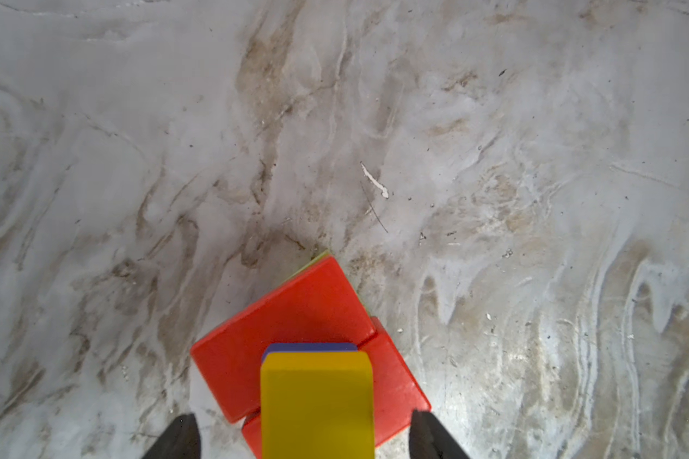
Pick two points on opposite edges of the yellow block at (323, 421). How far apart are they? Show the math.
True size: about 2.9 cm
Edge pixels: (262, 423), (373, 421)
Size in pixels = sqrt((373 - 262)^2 + (423 - 421)^2) = 111 px
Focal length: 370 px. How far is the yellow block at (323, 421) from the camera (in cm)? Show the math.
Depth = focal length * true size / size in pixels = 370 * 2.9 / 111 = 9.7 cm
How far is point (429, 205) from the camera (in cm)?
16.9
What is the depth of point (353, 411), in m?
0.10
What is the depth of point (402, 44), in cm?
17.1
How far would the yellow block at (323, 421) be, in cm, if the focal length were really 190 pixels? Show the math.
Depth = focal length * true size / size in pixels = 190 * 2.9 / 111 = 5.0 cm
